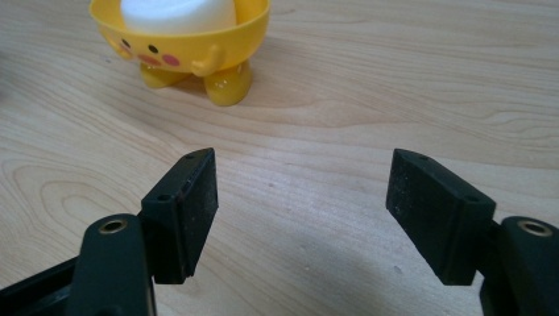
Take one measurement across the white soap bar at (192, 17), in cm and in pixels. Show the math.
Actual span ≈ 6.3 cm
Opposite edges: (123, 17), (235, 17)
Apparent span = 235 - 123 = 112 px
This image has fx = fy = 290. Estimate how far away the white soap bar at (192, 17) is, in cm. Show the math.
Depth = focal length × actual span / apparent span = 290 × 6.3 / 112 = 16.3 cm
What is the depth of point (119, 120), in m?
0.20
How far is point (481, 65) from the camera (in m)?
0.19
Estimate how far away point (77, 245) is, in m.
0.15
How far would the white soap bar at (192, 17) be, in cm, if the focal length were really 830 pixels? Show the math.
Depth = focal length × actual span / apparent span = 830 × 6.3 / 112 = 46.7 cm
